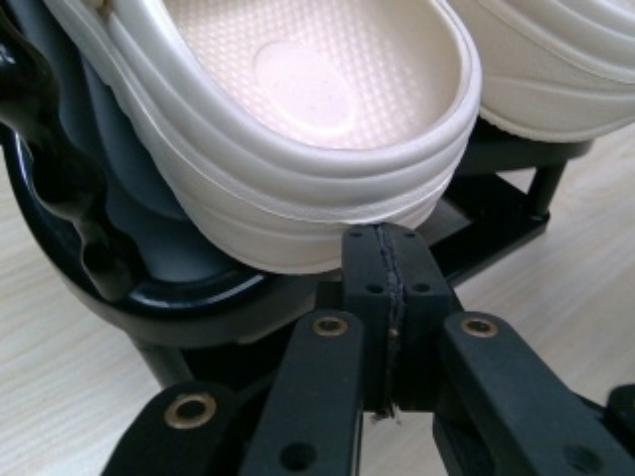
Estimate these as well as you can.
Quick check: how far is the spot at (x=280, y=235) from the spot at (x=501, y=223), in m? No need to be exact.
0.22 metres
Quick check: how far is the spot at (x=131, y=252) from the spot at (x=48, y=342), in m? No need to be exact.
0.16 metres
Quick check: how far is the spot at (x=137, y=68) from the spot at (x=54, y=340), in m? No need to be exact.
0.22 metres
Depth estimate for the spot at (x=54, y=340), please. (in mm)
256 millimetres
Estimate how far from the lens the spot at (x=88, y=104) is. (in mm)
175 millimetres
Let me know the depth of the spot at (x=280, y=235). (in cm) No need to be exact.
11 centimetres
